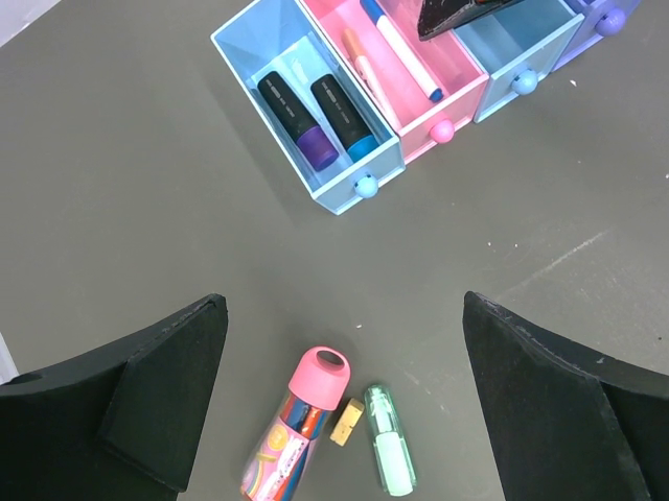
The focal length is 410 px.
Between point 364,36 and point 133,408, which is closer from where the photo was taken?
point 133,408

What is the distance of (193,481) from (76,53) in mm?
456

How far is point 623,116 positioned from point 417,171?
173 mm

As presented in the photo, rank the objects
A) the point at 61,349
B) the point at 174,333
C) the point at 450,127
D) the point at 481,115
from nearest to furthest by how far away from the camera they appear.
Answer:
the point at 174,333 < the point at 450,127 < the point at 481,115 < the point at 61,349

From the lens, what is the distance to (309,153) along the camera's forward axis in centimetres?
35.5

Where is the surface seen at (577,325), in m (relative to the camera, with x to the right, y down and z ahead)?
(0.190, 0.059, 0.323)

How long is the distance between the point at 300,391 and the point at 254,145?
8.97 inches

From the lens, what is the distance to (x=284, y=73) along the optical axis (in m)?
0.384

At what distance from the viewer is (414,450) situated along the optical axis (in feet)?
1.096

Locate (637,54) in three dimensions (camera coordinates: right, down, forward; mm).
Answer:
(248, -164, 337)

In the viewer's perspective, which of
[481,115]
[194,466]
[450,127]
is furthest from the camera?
[194,466]

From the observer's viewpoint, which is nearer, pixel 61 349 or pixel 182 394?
pixel 182 394

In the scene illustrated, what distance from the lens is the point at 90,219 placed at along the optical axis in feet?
1.352

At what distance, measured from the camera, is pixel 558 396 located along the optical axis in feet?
0.265

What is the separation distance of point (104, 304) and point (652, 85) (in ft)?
1.737

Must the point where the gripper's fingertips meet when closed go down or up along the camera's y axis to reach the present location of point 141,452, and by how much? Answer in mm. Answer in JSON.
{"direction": "down", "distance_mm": 26}

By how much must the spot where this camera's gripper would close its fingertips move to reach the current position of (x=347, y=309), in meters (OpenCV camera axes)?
(0.006, 0.032, 0.207)

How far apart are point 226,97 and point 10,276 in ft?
0.961

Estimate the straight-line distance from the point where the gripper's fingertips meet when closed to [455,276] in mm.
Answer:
217

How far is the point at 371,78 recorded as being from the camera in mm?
359

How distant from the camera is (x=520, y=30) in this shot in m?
0.338

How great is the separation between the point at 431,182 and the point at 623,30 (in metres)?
0.204

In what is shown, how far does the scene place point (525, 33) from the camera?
1.098ft

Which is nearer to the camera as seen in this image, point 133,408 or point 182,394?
point 133,408

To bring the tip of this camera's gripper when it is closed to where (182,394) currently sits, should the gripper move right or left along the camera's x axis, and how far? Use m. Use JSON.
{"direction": "left", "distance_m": 0.044}

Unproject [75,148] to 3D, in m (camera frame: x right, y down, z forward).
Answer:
(-0.278, -0.108, 0.425)

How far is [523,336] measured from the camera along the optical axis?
3.92 inches
